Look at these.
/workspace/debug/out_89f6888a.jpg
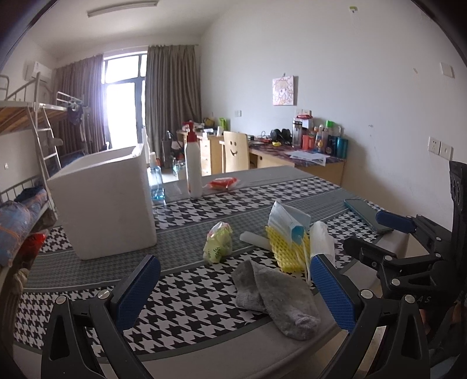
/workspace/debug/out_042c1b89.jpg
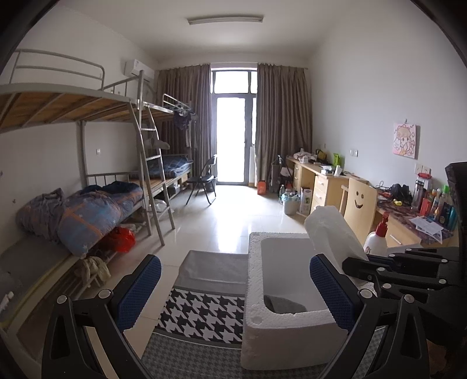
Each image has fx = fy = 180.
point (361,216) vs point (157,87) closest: Point (361,216)
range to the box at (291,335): 13.2 centimeters
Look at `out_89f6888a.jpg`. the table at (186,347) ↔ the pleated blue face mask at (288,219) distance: 21.6 centimeters
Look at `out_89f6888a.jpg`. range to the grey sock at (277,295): 18.4 centimeters
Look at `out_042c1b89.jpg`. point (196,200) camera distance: 303.5 centimeters
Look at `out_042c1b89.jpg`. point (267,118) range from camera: 330.0 centimeters
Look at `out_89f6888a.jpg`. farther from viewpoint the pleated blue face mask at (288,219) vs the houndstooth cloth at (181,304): The pleated blue face mask
